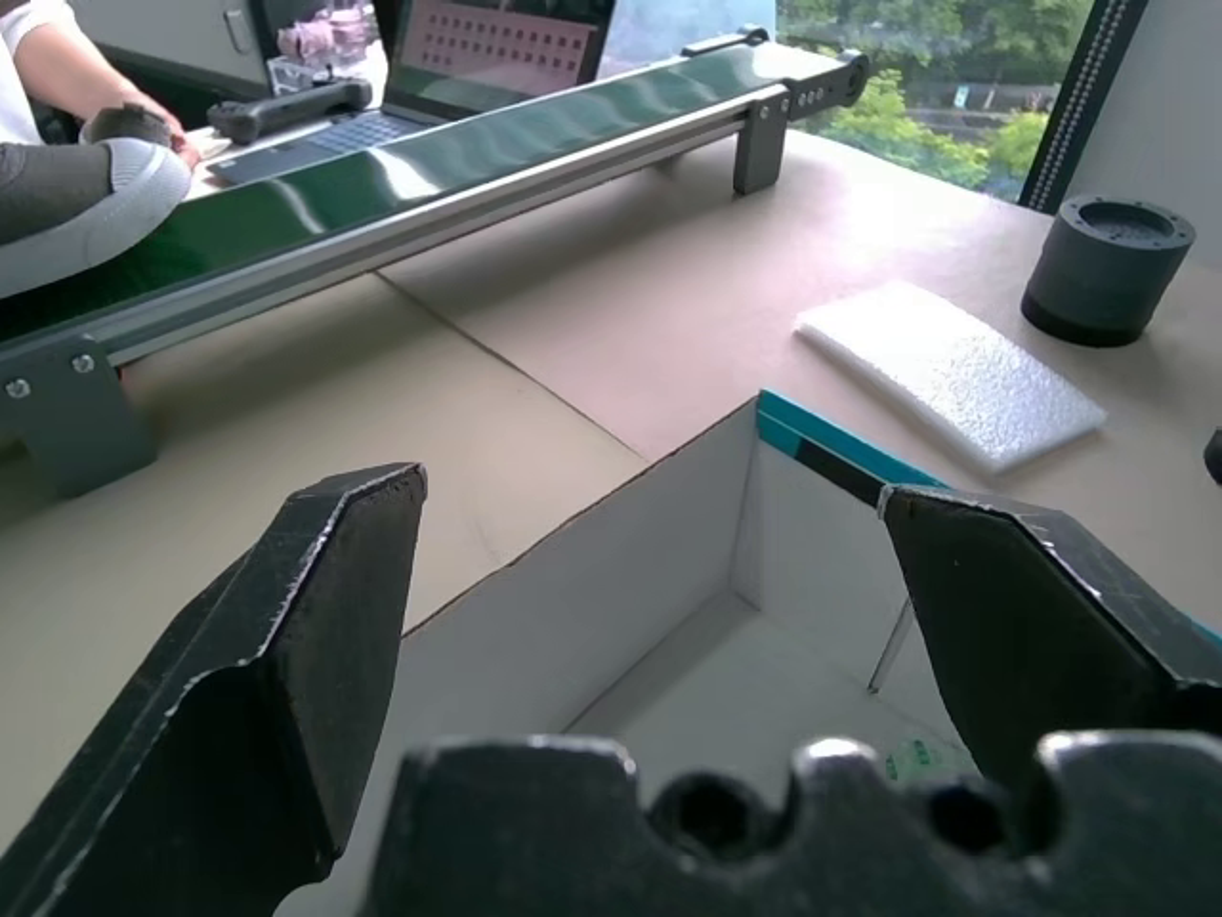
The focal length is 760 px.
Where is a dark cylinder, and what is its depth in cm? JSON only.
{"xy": [1106, 268], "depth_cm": 39.6}
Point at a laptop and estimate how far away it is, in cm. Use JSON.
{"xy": [480, 56], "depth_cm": 82.3}
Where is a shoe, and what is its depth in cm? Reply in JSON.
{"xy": [88, 201], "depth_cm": 31.1}
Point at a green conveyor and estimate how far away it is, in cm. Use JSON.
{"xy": [440, 182], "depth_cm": 40.8}
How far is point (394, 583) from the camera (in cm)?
8.9
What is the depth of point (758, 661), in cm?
27.1
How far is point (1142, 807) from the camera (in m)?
0.05
